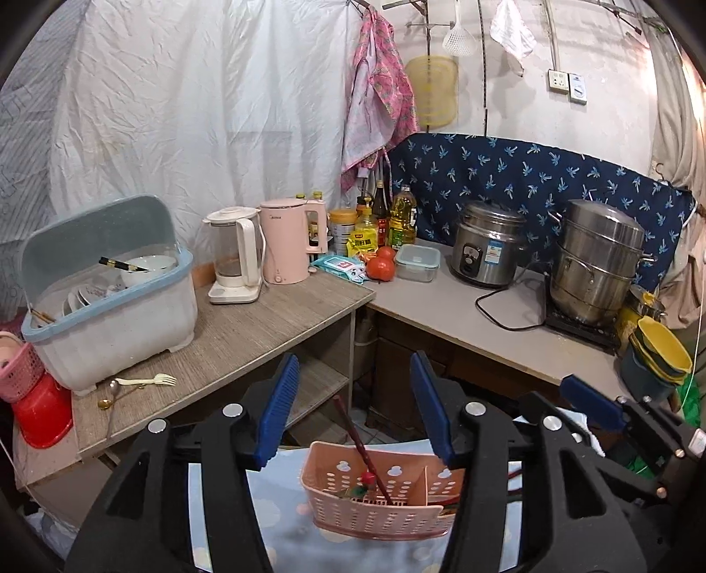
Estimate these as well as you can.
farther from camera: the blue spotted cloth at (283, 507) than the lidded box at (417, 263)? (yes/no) No.
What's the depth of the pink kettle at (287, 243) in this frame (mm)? 725 millimeters.
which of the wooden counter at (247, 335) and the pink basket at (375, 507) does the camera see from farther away The wooden counter.
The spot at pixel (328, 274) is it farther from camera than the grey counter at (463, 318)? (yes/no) Yes.
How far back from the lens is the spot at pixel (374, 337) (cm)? 95.9 centimeters.
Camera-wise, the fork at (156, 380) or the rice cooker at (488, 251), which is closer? The fork.
